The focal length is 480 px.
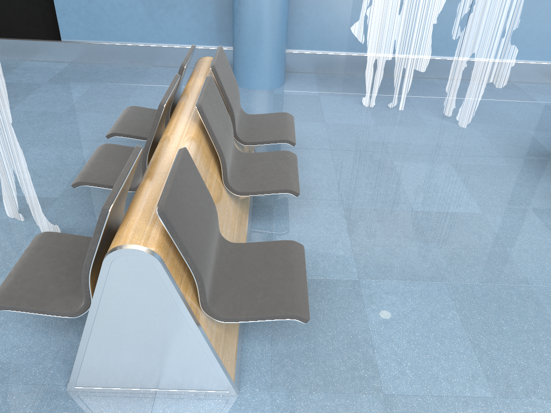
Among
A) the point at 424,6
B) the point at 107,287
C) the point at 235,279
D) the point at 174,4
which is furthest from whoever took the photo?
the point at 174,4

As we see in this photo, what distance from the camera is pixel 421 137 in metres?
4.37

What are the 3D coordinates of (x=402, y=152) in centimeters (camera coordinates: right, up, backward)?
(109, 46, -410)

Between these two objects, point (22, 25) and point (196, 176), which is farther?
point (22, 25)

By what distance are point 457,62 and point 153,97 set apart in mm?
2988

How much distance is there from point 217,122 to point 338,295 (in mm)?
1161

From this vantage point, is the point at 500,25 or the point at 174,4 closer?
the point at 500,25

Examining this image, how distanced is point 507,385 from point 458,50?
10.5 feet

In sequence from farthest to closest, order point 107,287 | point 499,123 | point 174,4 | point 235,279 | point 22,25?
point 22,25, point 174,4, point 499,123, point 235,279, point 107,287

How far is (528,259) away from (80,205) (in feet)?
9.50

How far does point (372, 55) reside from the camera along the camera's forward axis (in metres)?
4.68

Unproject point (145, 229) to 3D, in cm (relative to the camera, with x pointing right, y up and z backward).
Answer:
(-47, -8, -171)

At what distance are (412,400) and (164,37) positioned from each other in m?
4.92

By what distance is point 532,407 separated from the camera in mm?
2068

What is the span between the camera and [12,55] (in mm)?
5700

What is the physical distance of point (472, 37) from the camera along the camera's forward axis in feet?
13.9

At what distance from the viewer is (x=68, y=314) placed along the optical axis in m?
1.90

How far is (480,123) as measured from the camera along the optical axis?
472cm

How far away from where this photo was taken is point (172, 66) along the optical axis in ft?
19.0

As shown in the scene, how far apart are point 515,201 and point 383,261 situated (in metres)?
1.33

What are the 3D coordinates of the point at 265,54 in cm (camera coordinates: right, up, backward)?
(-10, 160, -503)

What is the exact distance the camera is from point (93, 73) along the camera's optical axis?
17.9 ft

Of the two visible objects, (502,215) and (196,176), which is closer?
(196,176)
